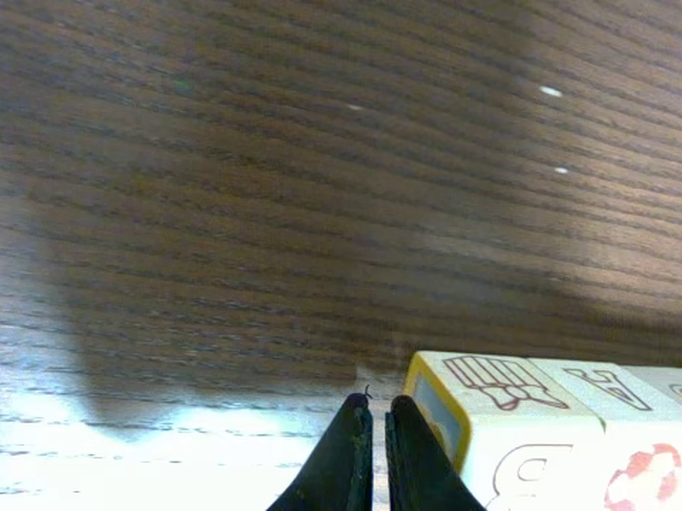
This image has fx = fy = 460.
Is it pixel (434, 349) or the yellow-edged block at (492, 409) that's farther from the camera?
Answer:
Pixel (434, 349)
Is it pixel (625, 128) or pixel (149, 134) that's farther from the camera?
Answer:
Pixel (625, 128)
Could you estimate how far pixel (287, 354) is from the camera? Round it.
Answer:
10 cm
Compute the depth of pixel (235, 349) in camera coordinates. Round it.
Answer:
10 cm
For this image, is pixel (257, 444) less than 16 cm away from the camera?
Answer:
Yes
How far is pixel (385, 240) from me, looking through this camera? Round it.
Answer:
10 cm
